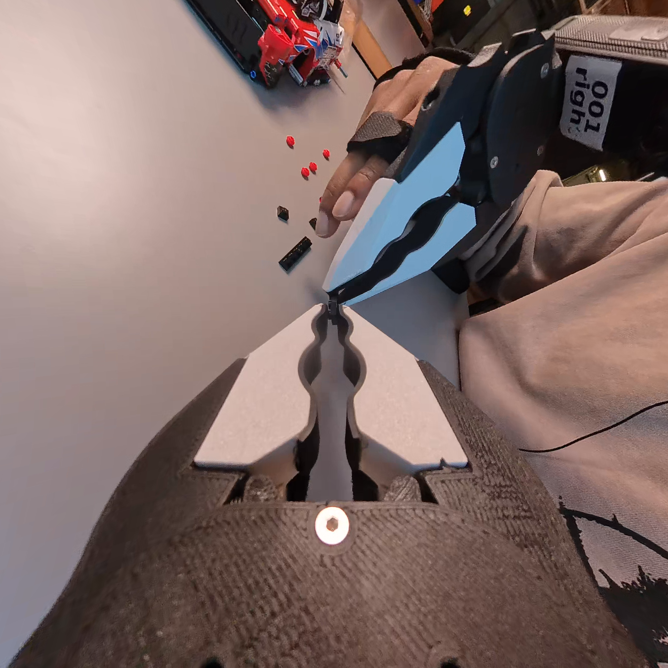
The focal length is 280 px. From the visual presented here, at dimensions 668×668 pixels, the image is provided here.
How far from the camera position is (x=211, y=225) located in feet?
0.526

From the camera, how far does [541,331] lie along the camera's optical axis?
0.273m

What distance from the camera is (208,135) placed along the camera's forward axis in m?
0.185

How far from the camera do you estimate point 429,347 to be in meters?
0.298

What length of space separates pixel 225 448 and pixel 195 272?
0.106 metres

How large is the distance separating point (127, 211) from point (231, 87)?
165 mm

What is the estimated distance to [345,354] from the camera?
0.346 feet

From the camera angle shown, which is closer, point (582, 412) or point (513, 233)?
point (582, 412)

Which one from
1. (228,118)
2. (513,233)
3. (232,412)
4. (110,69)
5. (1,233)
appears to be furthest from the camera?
(513,233)

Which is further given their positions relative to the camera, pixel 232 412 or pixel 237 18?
pixel 237 18

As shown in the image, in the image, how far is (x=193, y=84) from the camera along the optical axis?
0.191 meters

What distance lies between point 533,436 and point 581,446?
0.031 m

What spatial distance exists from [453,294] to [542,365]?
17.8cm

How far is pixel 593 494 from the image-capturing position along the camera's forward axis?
19.9 centimetres

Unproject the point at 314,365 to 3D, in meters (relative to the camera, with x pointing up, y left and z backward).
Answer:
(-0.012, 0.007, -0.106)

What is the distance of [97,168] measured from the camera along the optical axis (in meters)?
0.128

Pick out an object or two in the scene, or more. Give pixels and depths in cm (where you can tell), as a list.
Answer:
- black plate (332, 303)
- red truck model (300, 36): 23.8 cm

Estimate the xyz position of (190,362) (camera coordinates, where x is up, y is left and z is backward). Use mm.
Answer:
(-13, 65, -126)
